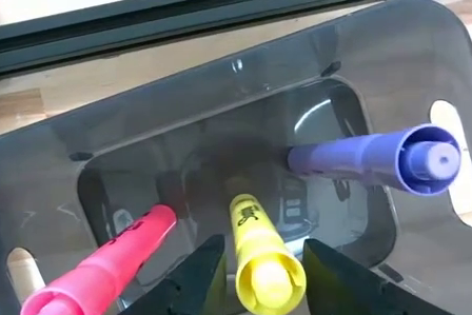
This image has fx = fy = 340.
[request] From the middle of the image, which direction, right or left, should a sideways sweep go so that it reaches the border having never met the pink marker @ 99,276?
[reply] right
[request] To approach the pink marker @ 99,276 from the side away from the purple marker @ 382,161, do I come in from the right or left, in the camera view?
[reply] left
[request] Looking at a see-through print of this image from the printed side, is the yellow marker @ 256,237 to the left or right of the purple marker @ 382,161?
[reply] left
